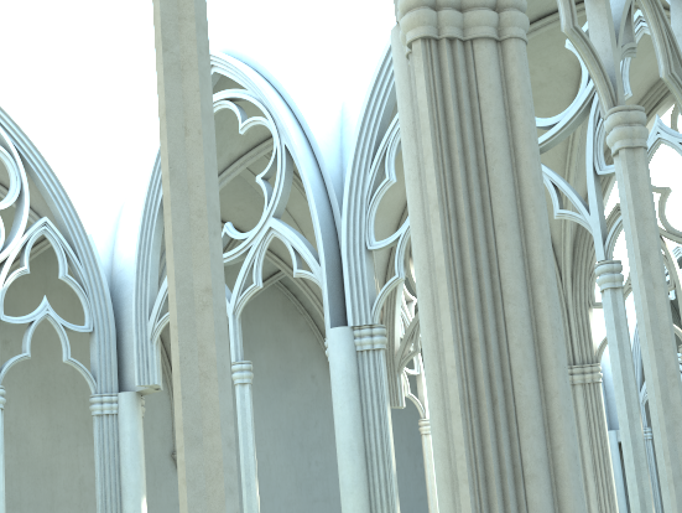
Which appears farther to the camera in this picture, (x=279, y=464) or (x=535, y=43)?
(x=279, y=464)

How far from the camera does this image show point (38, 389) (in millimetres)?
17781

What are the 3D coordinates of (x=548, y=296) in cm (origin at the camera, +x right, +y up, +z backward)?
(86, -16, -447)

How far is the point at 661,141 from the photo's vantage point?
9.26 m

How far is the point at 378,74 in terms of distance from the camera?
1137cm

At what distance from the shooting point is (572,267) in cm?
1485

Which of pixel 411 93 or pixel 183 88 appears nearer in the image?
pixel 183 88

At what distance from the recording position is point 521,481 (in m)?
4.25

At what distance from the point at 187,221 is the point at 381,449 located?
7.64 metres

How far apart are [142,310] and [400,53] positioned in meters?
8.84

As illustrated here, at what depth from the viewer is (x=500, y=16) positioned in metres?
4.81

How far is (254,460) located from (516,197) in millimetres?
7933

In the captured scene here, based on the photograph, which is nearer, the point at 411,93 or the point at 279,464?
the point at 411,93

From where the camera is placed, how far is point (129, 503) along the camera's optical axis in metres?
13.1

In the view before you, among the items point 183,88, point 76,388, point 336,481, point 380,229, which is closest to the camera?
point 183,88

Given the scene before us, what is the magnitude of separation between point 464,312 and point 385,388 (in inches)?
258

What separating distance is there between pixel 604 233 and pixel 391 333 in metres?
7.67

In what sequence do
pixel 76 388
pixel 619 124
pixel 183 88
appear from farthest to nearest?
pixel 76 388, pixel 619 124, pixel 183 88

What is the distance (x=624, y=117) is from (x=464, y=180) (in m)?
1.98

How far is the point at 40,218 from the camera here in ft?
46.7

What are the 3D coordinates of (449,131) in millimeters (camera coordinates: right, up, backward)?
(461, 523, -4651)

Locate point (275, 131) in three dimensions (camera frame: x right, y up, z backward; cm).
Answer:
(-71, 136, -1236)

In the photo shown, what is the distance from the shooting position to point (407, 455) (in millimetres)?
24410
